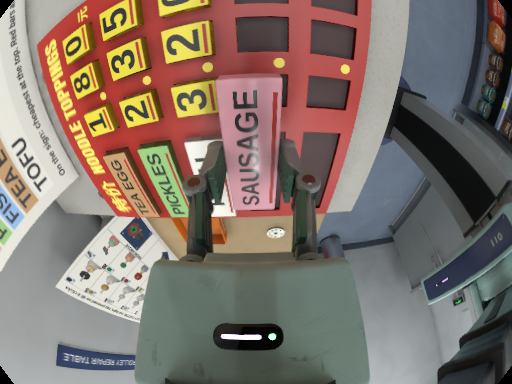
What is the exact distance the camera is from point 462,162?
0.354 meters

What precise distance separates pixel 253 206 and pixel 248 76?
0.115 meters

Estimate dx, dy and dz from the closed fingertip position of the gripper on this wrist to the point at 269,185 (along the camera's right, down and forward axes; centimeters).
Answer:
(1.4, 1.6, 2.2)

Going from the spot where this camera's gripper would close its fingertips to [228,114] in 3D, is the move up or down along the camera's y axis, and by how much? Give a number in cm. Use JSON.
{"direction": "up", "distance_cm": 2.8}

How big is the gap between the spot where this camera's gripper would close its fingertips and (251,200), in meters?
0.045

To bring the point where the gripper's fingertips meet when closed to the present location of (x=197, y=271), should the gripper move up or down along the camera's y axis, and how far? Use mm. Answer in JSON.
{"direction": "down", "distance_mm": 46}

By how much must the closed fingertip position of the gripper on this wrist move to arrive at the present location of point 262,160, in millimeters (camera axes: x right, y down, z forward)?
(8, -2, 3)

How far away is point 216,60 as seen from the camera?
0.125 meters

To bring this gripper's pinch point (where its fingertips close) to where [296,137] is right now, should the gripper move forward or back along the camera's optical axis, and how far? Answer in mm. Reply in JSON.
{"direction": "forward", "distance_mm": 46}

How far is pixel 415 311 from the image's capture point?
134.3 centimetres

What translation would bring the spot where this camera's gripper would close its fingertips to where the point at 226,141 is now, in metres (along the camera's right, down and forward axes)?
(-0.017, -0.014, -0.009)

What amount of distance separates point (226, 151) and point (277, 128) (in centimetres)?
4.0

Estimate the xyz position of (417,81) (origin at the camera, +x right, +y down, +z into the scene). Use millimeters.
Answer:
(1062, -727, 738)

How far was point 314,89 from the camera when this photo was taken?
149mm

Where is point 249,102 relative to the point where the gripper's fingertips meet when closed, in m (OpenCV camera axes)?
(-0.001, -0.034, -0.029)

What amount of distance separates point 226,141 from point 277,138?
3.5 centimetres

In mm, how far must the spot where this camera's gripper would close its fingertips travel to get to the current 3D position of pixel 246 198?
43

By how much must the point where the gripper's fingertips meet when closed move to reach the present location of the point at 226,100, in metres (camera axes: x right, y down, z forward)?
(-0.015, -0.035, -0.031)

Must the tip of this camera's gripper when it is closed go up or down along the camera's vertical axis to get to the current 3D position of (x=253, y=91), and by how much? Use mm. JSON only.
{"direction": "up", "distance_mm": 39}

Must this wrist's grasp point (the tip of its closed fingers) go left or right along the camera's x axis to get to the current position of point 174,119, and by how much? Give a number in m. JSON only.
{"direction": "left", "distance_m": 0.077}
